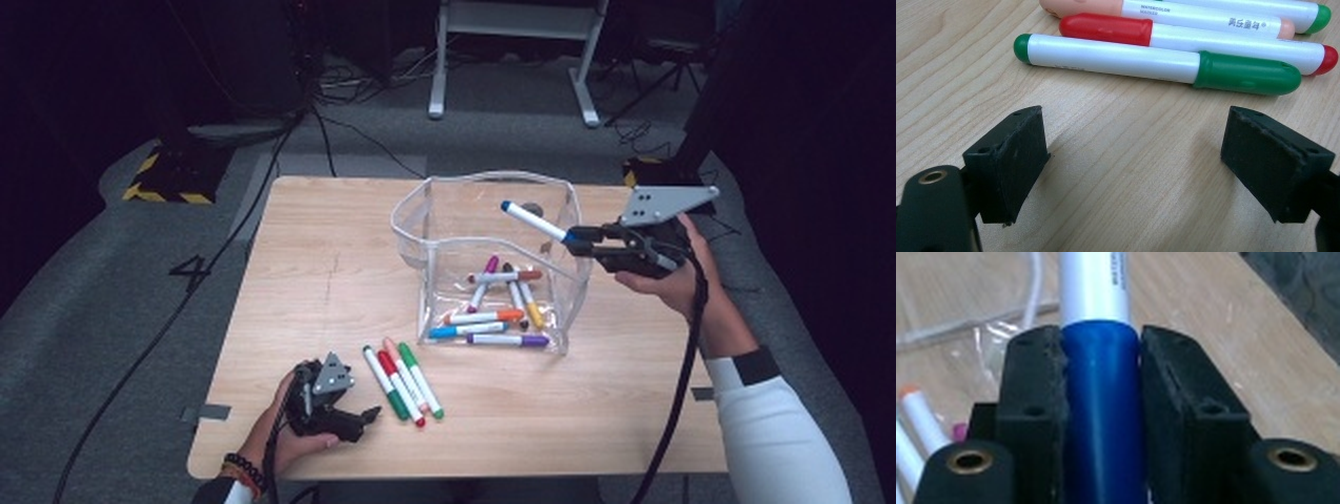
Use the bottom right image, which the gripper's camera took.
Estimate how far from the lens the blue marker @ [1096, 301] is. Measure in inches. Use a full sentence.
The blue marker @ [1096, 301] has a depth from the camera of 4.2 in.
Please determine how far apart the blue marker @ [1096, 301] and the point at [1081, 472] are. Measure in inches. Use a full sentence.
The actual distance between the blue marker @ [1096, 301] and the point at [1081, 472] is close to 1.4 in.
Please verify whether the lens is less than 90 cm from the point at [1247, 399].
yes
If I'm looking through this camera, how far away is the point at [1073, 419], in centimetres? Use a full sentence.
From where the picture was taken, the point at [1073, 419] is about 9.4 cm away.
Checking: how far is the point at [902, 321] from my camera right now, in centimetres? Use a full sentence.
The point at [902, 321] sits 38.7 cm from the camera.
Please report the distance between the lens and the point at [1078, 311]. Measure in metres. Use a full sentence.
The point at [1078, 311] appears at a camera distance of 0.107 m.
